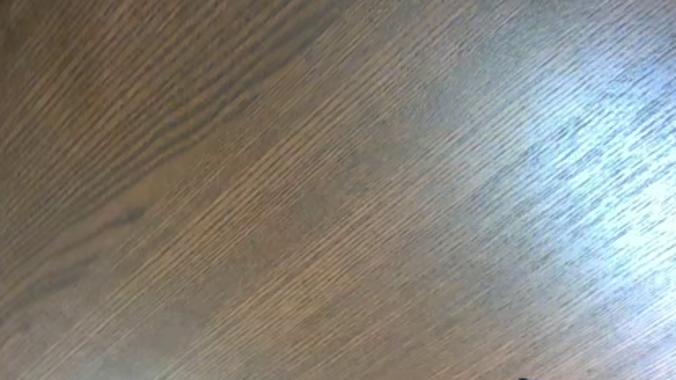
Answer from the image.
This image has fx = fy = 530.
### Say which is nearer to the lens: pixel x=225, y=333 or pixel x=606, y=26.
pixel x=606, y=26

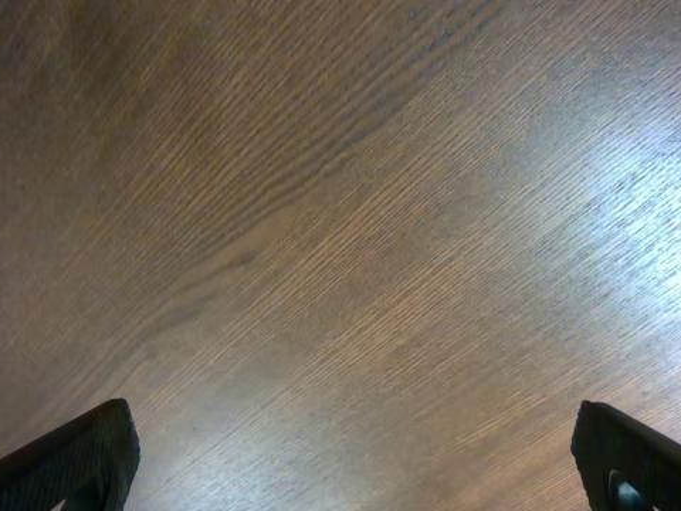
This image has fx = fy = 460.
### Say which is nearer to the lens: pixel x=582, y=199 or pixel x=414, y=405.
pixel x=582, y=199

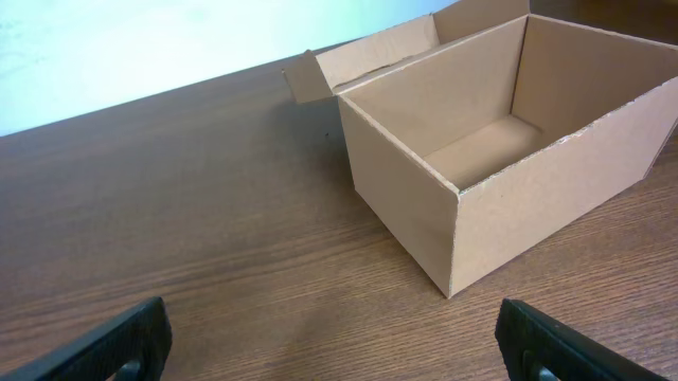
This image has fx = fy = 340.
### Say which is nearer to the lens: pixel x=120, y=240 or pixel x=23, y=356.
pixel x=23, y=356

